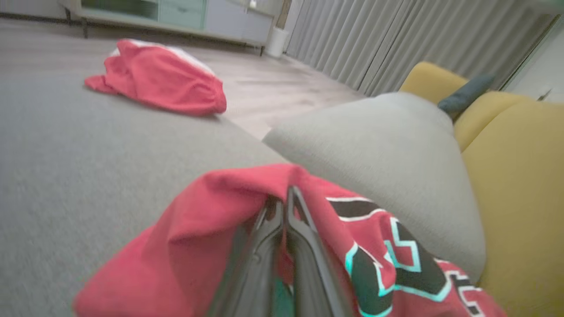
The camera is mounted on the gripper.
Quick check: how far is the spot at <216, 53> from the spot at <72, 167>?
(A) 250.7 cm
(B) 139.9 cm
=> A
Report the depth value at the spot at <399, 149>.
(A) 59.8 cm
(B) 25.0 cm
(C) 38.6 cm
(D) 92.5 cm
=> A
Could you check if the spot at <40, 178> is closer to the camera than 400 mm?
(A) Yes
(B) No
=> A
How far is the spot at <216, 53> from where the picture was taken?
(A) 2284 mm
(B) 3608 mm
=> A
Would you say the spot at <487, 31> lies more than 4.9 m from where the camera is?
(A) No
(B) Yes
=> A
